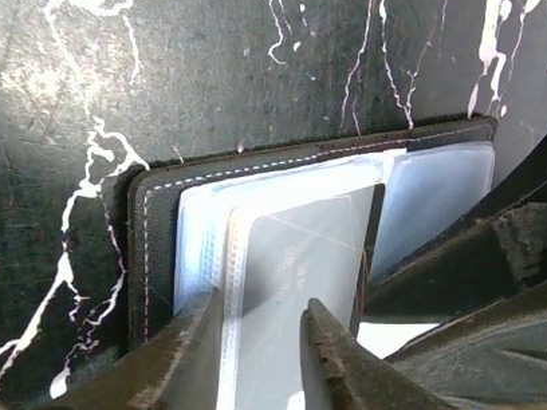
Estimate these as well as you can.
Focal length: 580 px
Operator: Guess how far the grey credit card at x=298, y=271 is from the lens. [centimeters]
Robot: approximately 16.4 centimeters
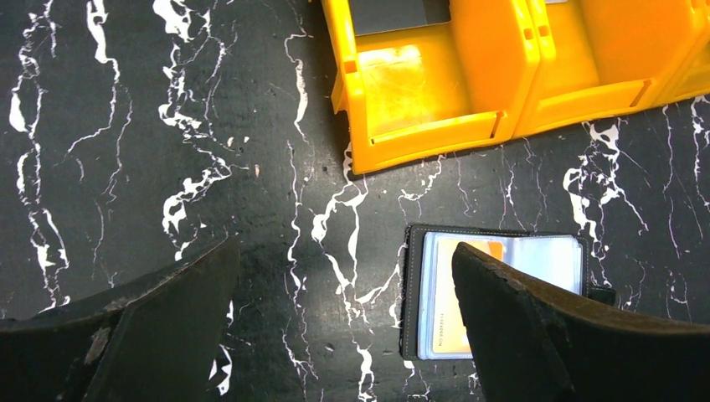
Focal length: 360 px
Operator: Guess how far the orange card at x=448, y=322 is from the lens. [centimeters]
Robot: approximately 27.4 centimeters
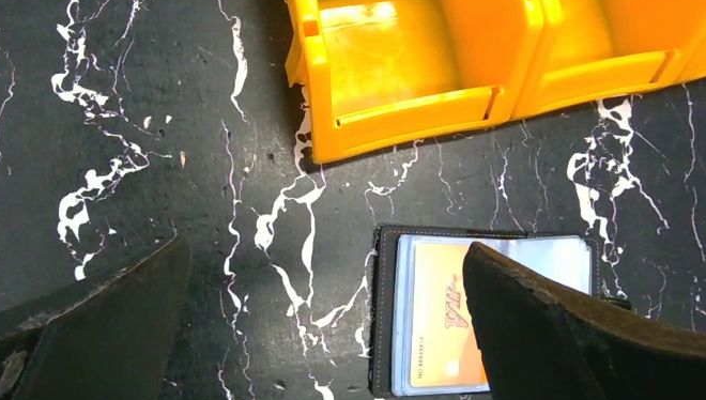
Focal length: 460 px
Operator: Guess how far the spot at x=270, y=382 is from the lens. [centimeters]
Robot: approximately 27.0 centimeters
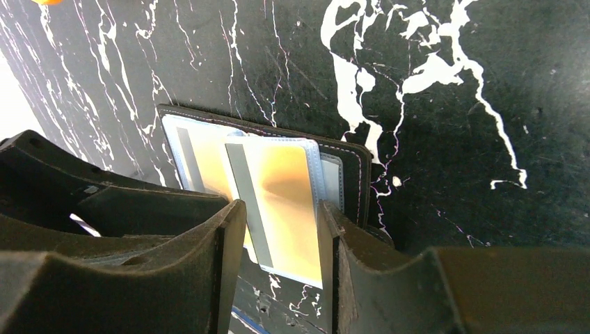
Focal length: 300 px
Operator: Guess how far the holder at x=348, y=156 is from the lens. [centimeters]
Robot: approximately 13.0 centimeters
